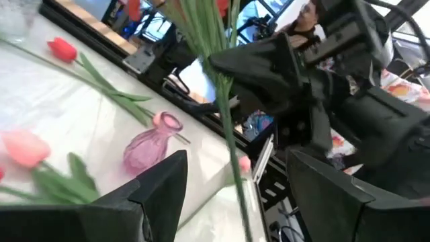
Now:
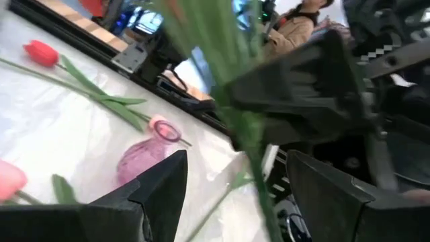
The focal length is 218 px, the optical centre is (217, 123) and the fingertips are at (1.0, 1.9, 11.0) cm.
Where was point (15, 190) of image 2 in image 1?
[39, 160]
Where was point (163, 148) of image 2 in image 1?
[166, 137]
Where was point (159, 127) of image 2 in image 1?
[164, 117]
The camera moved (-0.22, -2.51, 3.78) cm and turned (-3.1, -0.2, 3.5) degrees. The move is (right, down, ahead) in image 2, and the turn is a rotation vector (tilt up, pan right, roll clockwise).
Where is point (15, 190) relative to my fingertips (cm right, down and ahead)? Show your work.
Same point in image 1: (39, 160)
Lens distortion: small
With the camera's turn undone = (39, 160) rotated by (3.1, 0.2, -3.5) degrees = (44, 158)
Parallax in y = 158 - 190 = -32 px
Pixels from centre = 158 - 123 = 35 px
Depth = (focal length * move down - pixels from centre * move ahead) / parallax = (218 * (-2.51) - 35 * 3.78) / (-32) = (-547.18 - 132.3) / (-32) = -679.48 / (-32) = 21.2 cm
Right of the camera ≈ -19.9 cm
Down from the camera ≈ 6.6 cm
Offset = (right, down, depth) - fingertips = (-19.9, 6.6, 21.2) - (1.0, 1.9, 11.0) = (-20.9, 4.7, 10.2) cm
Between the fingers? no
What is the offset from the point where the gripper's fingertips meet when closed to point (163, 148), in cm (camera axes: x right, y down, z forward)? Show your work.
Same point in image 1: (166, 137)
Lens distortion: small
With the camera's turn undone = (166, 137) rotated by (3.1, 0.2, -3.5) degrees = (168, 128)
Parallax in y = 128 - 148 = -20 px
Pixels from centre = 128 - 123 = 5 px
Depth = (focal length * move down - pixels from centre * move ahead) / parallax = (218 * (-2.51) - 5 * 3.78) / (-20) = (-547.18 - 18.9) / (-20) = -566.08 / (-20) = 28.3 cm
Right of the camera = (x - centre x) * depth / focal length = (163 - 217) * 28.3 / 218 = -7.0 cm
Down from the camera = (y - centre y) * depth / focal length = (148 - 123) * 28.3 / 218 = 3.2 cm
Offset = (right, down, depth) - fingertips = (-7.0, 3.2, 28.3) - (1.0, 1.9, 11.0) = (-8.0, 1.3, 17.3) cm
Between the fingers? no
